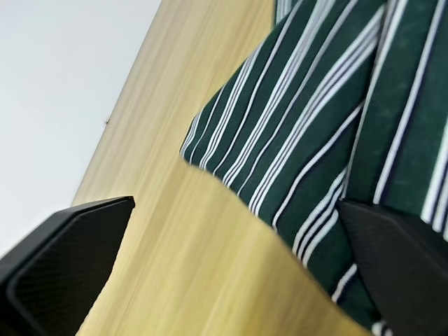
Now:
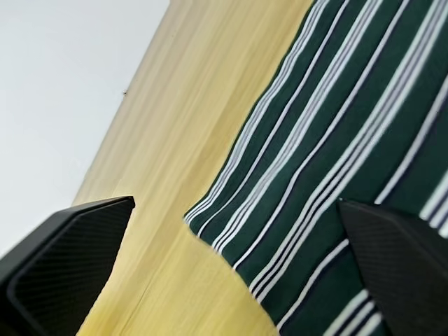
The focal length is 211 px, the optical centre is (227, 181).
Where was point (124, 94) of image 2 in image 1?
[106, 123]
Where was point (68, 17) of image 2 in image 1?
[48, 56]
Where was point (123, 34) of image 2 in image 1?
[101, 69]
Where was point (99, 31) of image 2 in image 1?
[77, 67]
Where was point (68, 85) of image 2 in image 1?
[50, 118]
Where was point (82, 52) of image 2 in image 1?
[62, 87]
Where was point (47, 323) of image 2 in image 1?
on the gripper
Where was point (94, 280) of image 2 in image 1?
on the gripper
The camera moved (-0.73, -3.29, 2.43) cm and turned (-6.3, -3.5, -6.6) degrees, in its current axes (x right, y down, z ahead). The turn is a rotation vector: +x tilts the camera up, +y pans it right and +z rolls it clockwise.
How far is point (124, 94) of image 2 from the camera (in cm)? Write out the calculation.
Same point in image 1: (106, 123)
Lens distortion: small
Corrected for the turn = (106, 123) rotated by (6.3, 3.5, 6.6) degrees = (127, 86)
Parallax in y = 86 - 94 = -8 px, too small to triangulate
Estimated depth ~ 55.3 cm
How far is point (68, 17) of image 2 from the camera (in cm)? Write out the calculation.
Same point in image 1: (48, 56)
Lens distortion: small
Corrected for the turn = (48, 56) rotated by (6.3, 3.5, 6.6) degrees = (73, 9)
Parallax in y = 9 - 17 = -8 px, too small to triangulate
Estimated depth ~ 43.4 cm
